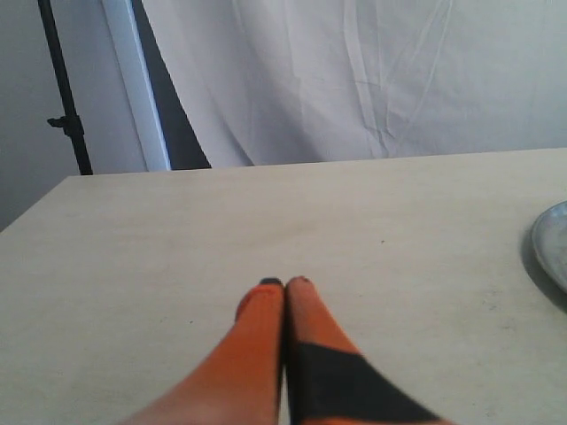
Relative to the camera, the thin black stand at pixel (66, 98) sits at a depth of 76 cm.
The distance separating the surface at (216, 258) and the surface at (398, 54) is roughly 49 cm.
In the real scene, the thin black stand at pixel (66, 98) and the surface at (123, 73) are separated by 27 cm, point to point.
The estimated distance from the surface at (561, 189) to the surface at (361, 26) is 39 cm.
